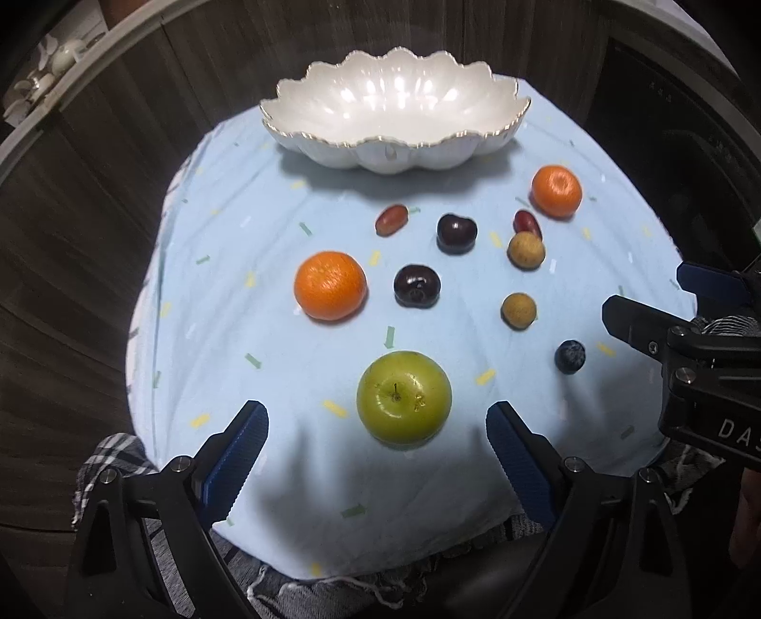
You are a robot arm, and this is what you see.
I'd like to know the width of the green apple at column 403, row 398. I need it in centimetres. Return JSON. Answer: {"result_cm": 4.7}
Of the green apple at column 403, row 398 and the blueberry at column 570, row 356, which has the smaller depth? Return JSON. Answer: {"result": "green apple"}
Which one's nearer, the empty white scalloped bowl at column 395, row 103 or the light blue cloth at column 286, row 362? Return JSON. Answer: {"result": "light blue cloth"}
